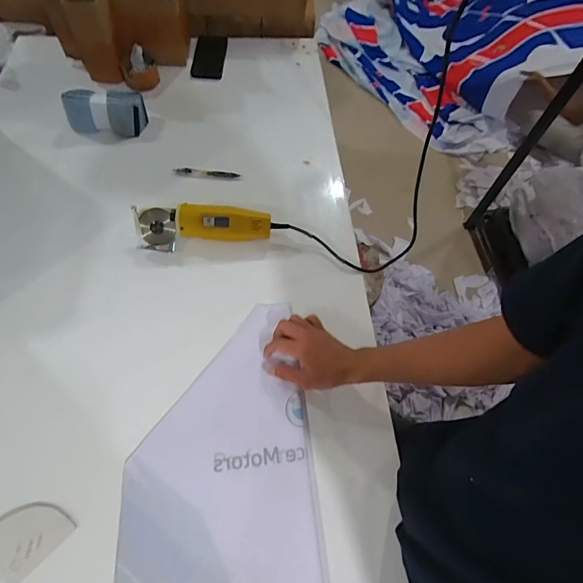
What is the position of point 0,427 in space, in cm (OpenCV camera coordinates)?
(-41.6, 19.5, 54.7)

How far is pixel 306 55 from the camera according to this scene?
98.9 centimetres

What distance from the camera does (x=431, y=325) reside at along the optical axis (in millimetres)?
1435

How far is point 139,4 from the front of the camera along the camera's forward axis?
84.6 cm

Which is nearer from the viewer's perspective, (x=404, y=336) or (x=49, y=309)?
(x=49, y=309)

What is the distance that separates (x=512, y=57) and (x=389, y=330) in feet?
5.223

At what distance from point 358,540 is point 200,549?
7.93 inches

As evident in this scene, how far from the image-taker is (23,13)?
1.241 m

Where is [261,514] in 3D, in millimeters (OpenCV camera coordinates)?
(-40, 296, 509)

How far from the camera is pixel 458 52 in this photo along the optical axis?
2.191m

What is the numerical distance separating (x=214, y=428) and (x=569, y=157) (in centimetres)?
219.4

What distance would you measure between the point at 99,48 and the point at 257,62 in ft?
1.187

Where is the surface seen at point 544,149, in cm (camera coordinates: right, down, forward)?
(121.5, -67.9, 183.6)

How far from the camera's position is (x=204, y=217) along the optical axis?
67.2 cm

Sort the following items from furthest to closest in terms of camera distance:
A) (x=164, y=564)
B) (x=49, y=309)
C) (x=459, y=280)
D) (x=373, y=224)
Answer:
(x=373, y=224)
(x=459, y=280)
(x=49, y=309)
(x=164, y=564)

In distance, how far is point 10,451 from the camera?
0.531 meters

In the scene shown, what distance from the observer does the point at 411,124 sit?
2002mm

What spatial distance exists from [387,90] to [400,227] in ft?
2.970

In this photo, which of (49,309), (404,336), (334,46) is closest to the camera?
(49,309)

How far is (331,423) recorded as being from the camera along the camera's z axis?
56.5 centimetres

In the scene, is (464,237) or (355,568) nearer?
(355,568)

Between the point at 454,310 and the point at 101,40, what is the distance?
1.424 metres

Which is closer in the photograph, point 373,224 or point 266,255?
point 266,255
